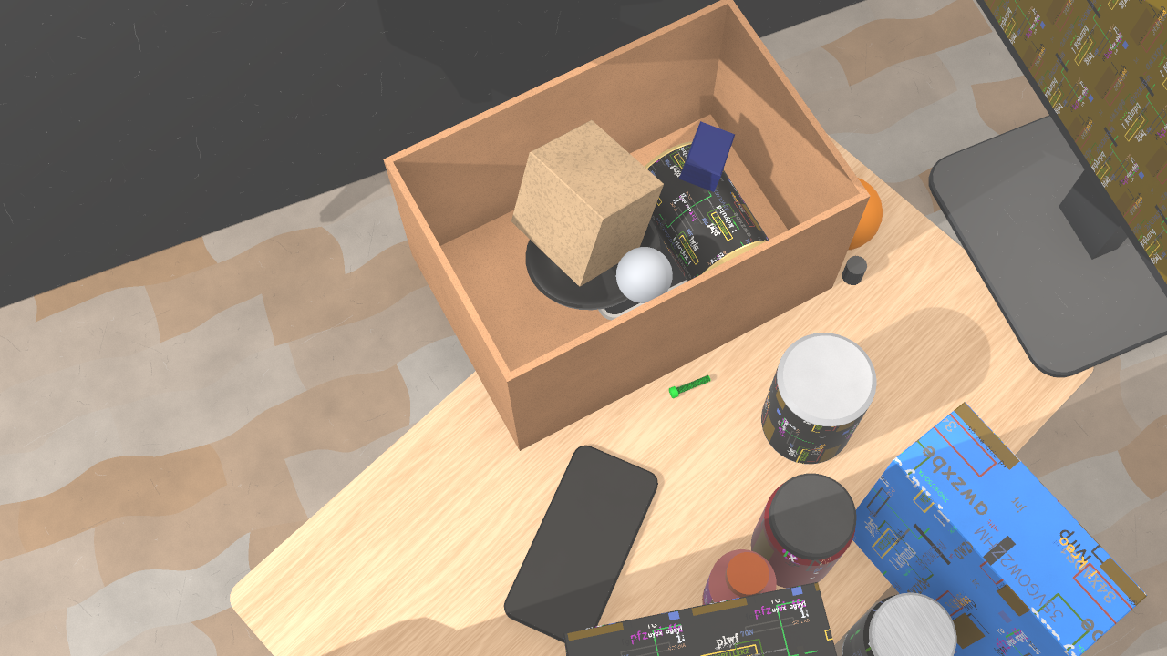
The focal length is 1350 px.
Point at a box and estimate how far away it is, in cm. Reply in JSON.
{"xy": [990, 546], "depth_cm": 86.4}
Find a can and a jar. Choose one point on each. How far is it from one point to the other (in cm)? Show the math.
Can: at (818, 397), depth ≈ 99.3 cm
Jar: at (805, 528), depth ≈ 95.2 cm
Offset in the image plane ≈ 9.2 cm
Depth offset = 99.3 - 95.2 = 4.1 cm
Straight-line distance = √(offset in the image plane² + depth offset²) = √(9.2² + 4.1²) = 10.1 cm
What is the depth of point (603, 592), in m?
1.043
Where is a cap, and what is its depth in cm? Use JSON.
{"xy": [854, 270], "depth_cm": 112.6}
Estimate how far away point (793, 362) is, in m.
1.004
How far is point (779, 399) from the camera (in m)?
1.006
